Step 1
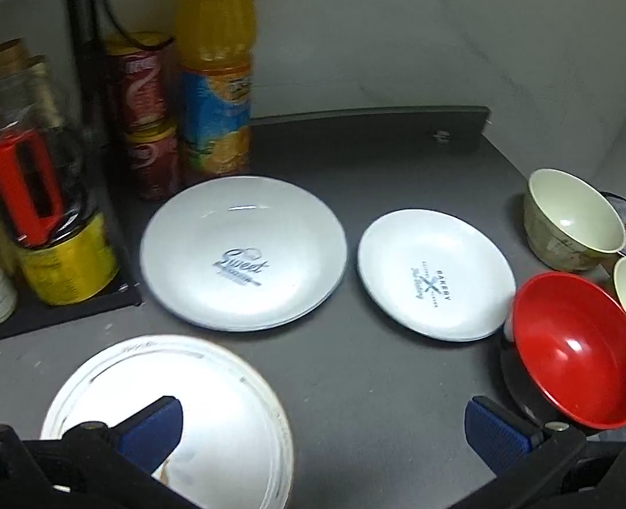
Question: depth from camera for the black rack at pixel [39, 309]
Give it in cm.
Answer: about 36.1 centimetres

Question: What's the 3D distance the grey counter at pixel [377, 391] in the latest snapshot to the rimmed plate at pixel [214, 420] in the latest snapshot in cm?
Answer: about 14.5 centimetres

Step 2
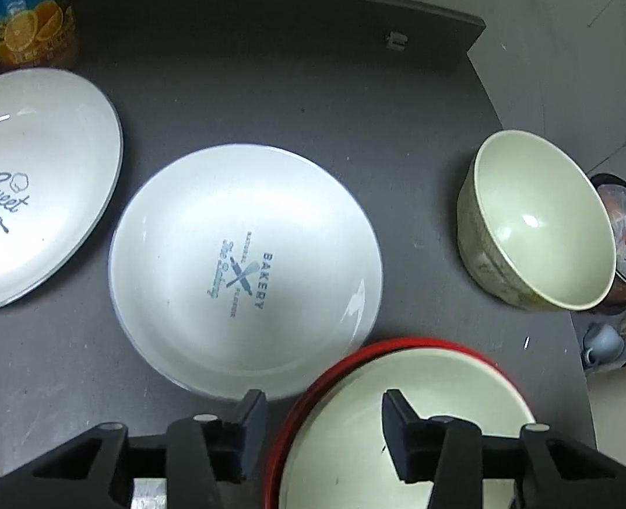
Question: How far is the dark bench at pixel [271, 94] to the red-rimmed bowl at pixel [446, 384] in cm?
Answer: about 27.8 centimetres

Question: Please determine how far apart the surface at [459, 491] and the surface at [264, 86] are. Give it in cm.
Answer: about 36.1 centimetres

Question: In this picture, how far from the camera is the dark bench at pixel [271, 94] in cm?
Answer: about 36.1 centimetres

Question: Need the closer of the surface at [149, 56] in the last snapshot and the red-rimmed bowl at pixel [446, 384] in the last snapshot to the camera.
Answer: the red-rimmed bowl at pixel [446, 384] in the last snapshot

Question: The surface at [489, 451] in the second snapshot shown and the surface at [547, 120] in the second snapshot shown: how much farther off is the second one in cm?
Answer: about 55.9 centimetres

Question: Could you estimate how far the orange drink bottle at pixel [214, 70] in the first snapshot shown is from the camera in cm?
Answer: about 38.9 centimetres

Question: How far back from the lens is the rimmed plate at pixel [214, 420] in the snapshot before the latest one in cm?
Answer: about 32.2 centimetres

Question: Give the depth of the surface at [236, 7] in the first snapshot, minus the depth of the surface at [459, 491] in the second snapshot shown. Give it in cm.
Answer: 29.5 centimetres

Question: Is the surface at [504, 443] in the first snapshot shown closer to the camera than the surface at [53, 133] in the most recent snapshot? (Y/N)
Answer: Y

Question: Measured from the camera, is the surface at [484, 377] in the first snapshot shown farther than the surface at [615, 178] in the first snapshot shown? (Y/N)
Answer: N

